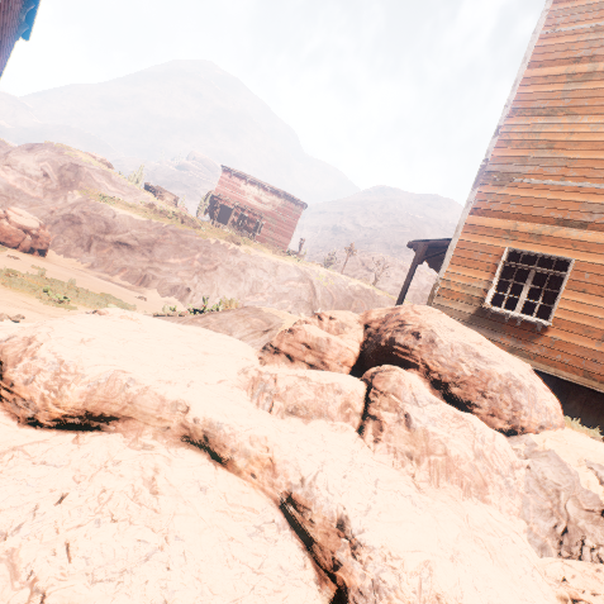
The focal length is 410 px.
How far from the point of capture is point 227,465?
9.41 feet

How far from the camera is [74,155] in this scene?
35.1m

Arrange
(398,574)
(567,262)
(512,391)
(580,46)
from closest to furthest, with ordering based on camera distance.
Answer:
(398,574) → (512,391) → (567,262) → (580,46)

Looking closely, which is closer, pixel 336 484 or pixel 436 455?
pixel 336 484

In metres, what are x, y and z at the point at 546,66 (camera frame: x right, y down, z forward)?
(6.03, -5.80, 9.88)

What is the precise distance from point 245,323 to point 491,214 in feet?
21.5

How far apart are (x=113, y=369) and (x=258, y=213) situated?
139ft

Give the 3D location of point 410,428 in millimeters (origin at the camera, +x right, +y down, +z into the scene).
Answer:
(974, 1127, 3564)

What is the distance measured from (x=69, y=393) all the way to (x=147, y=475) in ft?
2.47

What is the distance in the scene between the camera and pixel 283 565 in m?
2.35

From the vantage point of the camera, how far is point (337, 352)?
538 cm

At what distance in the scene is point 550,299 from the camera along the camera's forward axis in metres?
8.58

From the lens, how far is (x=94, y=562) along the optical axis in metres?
1.94

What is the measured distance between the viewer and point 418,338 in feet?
15.0

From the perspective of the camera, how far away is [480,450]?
3614 millimetres

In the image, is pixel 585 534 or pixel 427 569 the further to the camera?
pixel 585 534

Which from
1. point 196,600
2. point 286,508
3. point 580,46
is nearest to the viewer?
point 196,600

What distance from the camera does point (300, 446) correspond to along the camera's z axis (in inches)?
118

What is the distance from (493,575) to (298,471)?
1459 mm

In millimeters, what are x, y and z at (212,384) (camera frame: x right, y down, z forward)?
(-786, 724, 3583)

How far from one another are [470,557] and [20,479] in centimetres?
284

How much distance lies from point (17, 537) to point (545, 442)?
4393 millimetres

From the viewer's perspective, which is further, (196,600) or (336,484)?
(336,484)
